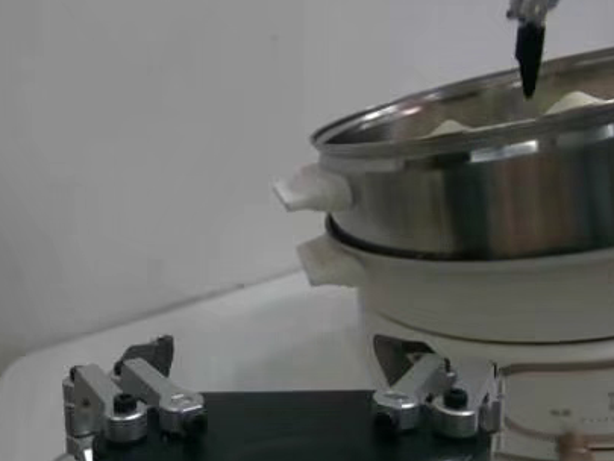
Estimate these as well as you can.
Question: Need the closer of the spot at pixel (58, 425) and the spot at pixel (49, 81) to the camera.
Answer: The spot at pixel (58, 425)

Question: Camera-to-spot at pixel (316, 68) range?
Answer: Roughly 674 millimeters

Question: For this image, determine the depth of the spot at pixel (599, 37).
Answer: Roughly 759 millimeters

